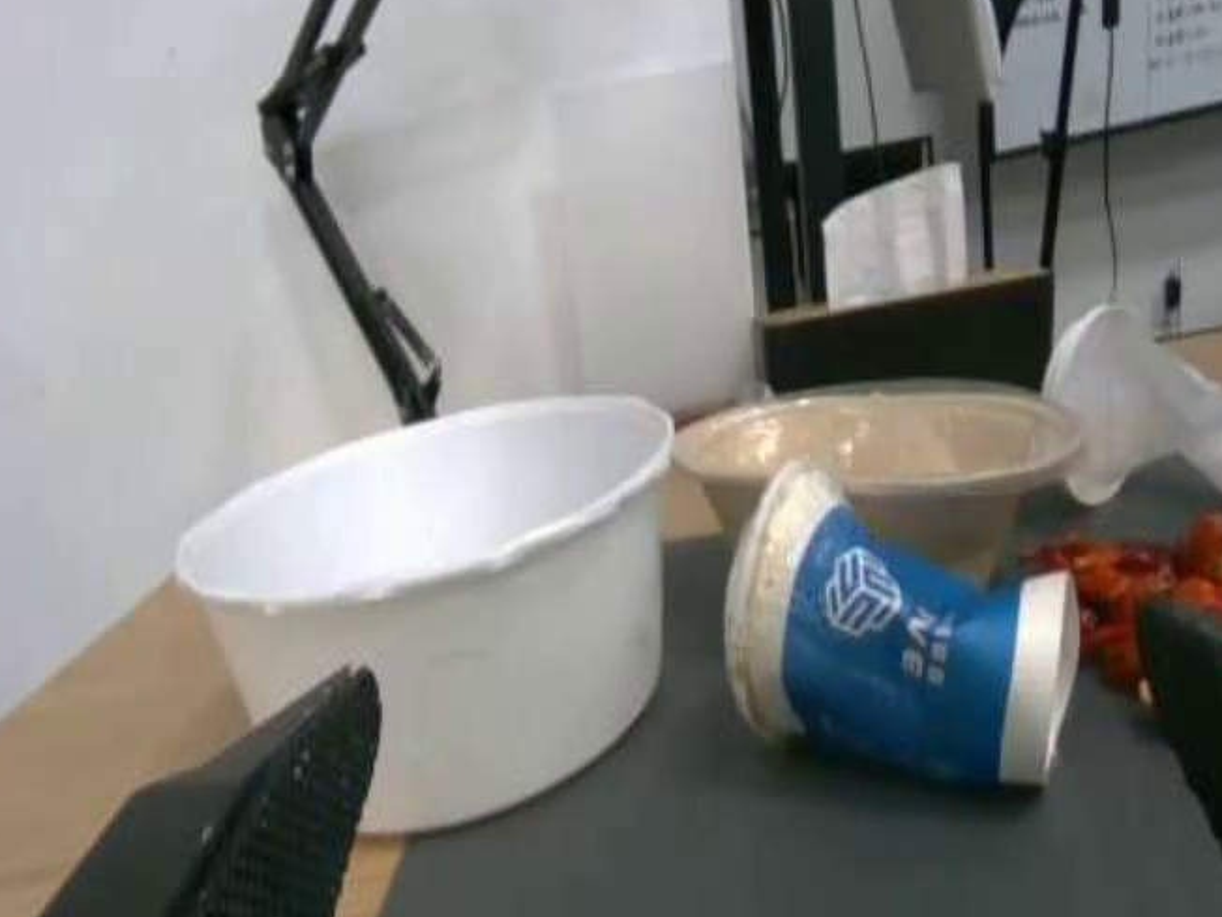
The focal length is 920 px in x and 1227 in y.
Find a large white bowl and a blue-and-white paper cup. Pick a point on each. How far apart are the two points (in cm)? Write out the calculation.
Large white bowl: pixel (535, 578), depth ~ 34.6 cm
Blue-and-white paper cup: pixel (872, 653), depth ~ 32.4 cm
Gap in the image plane ~ 12.4 cm
Depth gap = 34.6 - 32.4 = 2.2 cm
Total distance = sqrt(gap in the image plane**2 + depth gap**2) = sqrt(12.4**2 + 2.2**2) = 12.6 cm
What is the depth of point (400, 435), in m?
0.53
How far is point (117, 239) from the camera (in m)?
0.82
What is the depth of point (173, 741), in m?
0.50
